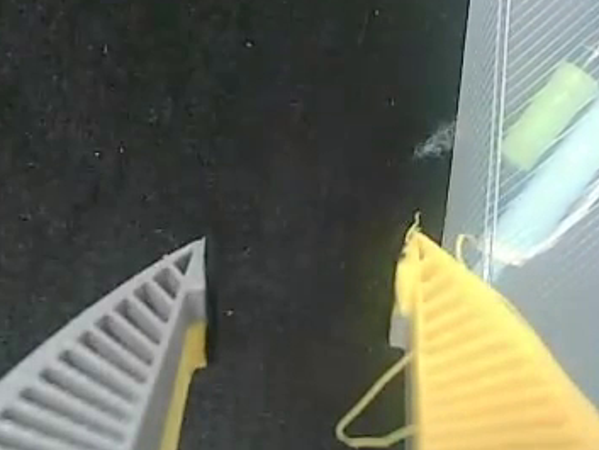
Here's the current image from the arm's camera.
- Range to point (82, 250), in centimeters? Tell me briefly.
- Point (82, 250) appears at a camera distance of 18.8cm.
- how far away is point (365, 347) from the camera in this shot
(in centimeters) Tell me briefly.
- Along the camera's viewing axis, point (365, 347) is 19.1cm out.
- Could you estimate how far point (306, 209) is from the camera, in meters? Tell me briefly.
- The range from the camera to point (306, 209) is 0.184m.
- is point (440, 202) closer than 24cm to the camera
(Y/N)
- Y
